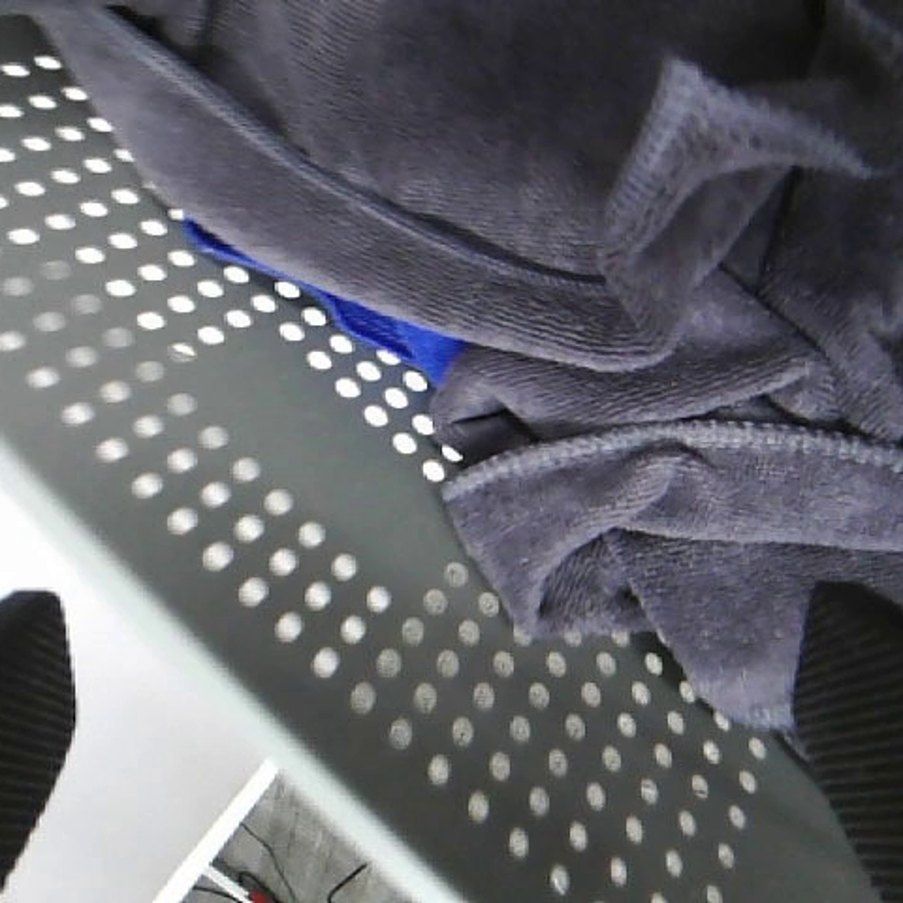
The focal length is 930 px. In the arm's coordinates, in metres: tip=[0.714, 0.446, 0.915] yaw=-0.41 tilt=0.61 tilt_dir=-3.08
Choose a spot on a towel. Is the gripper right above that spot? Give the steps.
Towel: at (723, 285)
Where the gripper would land: (674, 345)
Error right in the image ~ 0.001 m
Error up in the image ~ 0.001 m
Image right, in the arm's axes = (cos(yaw), sin(yaw)) = (cos(-0.41), sin(-0.41)) = (0.917, -0.399)
Image up, in the arm's axes = (-sin(yaw), cos(yaw)) = (0.399, 0.917)
Move = error right * image right + error up * image up = 0.001 * (0.917, -0.399) + 0.001 * (0.399, 0.917) = (0.001, 0.001) m
Target = tip + move = (0.714, 0.446) + (0.001, 0.001) = (0.715, 0.447) m
Distance to move = sqrt(0.001**2 + 0.001**2) = 0.001 m
Lined up (within 0.02 m)? 0.001 < 0.02, so yes
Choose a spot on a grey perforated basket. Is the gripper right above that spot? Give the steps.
Grey perforated basket: at (215, 490)
Where the gripper would land: (674, 345)
Error right in the image ~ -0.076 m
Error up in the image ~ -0.035 m
Image right, in the arm's axes = (cos(yaw), sin(yaw)) = (cos(-0.41), sin(-0.41)) = (0.917, -0.399)
Image up, in the arm's axes = (-sin(yaw), cos(yaw)) = (0.399, 0.917)
Move = error right * image right + error up * image up = -0.076 * (0.917, -0.399) + (-0.035) * (0.399, 0.917) = (-0.084, -0.002) m
Target = tip + move = (0.714, 0.446) + (-0.084, -0.002) = (0.630, 0.444) m
Distance to move = sqrt((-0.084)**2 + (-0.002)**2) = 0.084 m
Lined up (within 0.02 m)? 0.084 >= 0.02, so no
